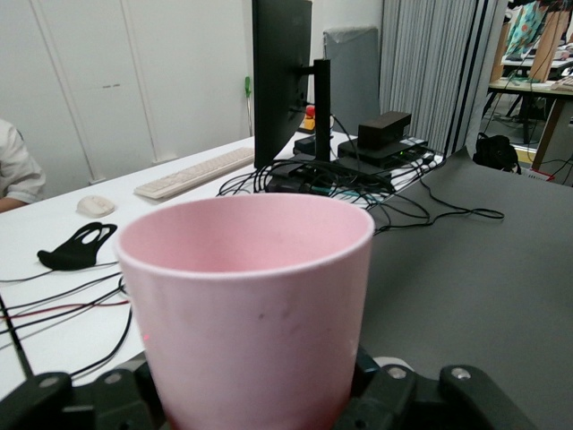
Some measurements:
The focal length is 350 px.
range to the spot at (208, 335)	9.1 centimetres
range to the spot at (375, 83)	243.6 centimetres
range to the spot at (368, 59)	230.1 centimetres
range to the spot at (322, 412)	11.0 centimetres
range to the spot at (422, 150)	111.4 centimetres
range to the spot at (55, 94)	178.6 centimetres
